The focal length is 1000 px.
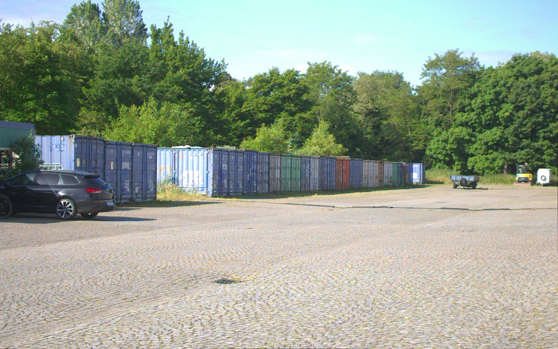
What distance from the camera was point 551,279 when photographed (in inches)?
559

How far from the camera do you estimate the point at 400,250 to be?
66.7 feet

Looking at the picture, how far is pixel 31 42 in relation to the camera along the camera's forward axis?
75808 mm

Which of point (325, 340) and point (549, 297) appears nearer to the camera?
point (325, 340)

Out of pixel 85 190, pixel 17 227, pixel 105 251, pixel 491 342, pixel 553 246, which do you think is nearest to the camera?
pixel 491 342

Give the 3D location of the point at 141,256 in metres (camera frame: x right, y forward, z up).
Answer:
(-2.43, 17.81, -1.53)

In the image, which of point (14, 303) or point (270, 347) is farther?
point (14, 303)

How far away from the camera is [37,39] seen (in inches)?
3020

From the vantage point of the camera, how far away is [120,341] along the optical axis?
30.1 feet

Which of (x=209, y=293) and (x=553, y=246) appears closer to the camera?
(x=209, y=293)

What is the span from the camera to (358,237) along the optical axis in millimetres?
24520

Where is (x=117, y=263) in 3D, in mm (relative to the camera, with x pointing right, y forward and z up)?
(-2656, 16569, -1526)

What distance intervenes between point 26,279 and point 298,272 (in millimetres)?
4429

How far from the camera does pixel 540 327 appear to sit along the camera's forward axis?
9716 mm

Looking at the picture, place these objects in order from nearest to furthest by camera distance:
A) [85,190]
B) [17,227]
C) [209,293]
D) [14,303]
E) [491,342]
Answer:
[491,342] → [14,303] → [209,293] → [17,227] → [85,190]

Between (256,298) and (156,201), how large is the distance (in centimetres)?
3132

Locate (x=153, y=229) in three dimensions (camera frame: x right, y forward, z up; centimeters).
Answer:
(-333, 2690, -155)

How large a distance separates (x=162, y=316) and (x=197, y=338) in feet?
5.14

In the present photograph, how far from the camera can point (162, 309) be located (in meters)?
11.5

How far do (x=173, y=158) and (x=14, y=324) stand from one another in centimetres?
4205

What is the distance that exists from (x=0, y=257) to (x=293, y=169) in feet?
153

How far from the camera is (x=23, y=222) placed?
91.4 feet

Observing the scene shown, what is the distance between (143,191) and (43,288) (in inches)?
1163
